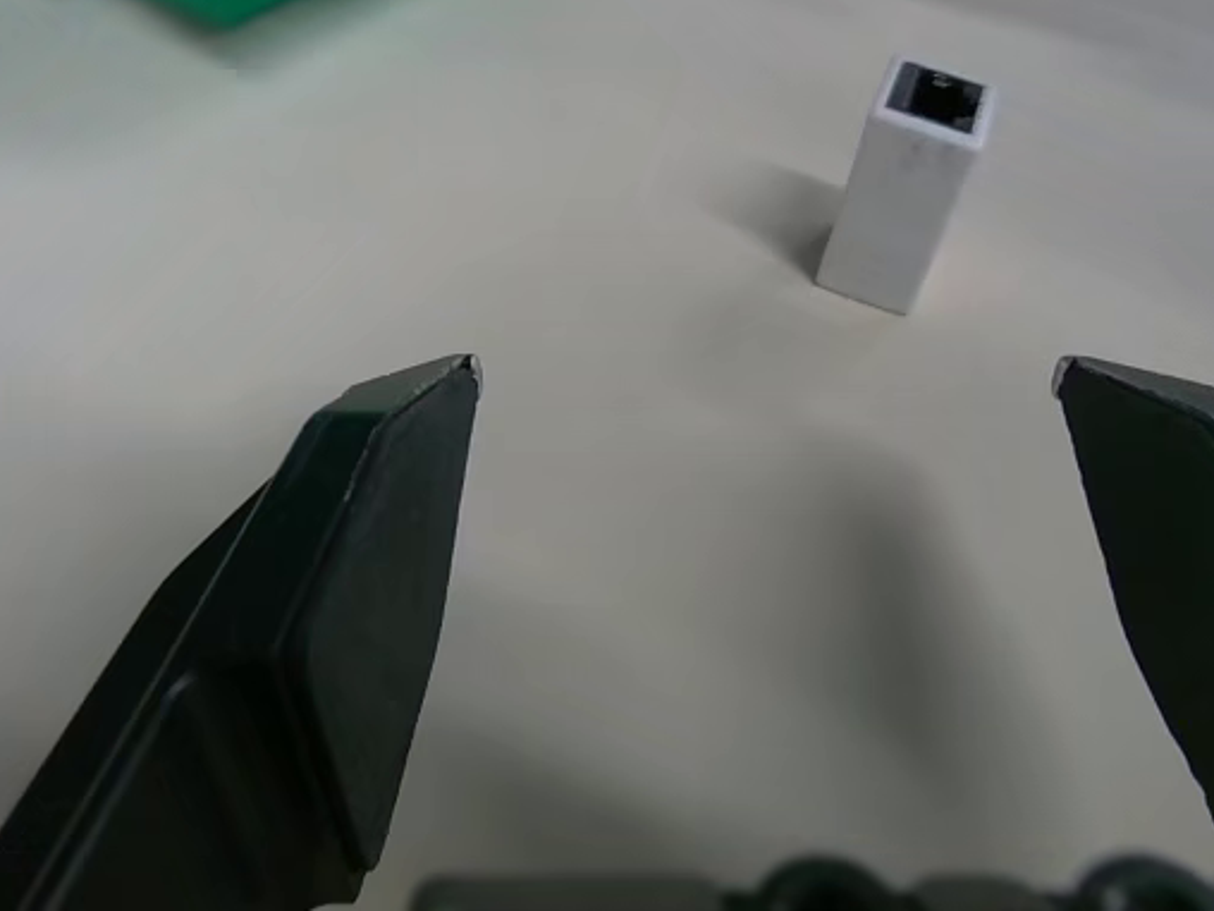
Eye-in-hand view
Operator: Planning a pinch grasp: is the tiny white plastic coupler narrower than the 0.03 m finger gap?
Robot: yep
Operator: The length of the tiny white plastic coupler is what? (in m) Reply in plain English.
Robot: The overall length of the tiny white plastic coupler works out to 0.037 m.
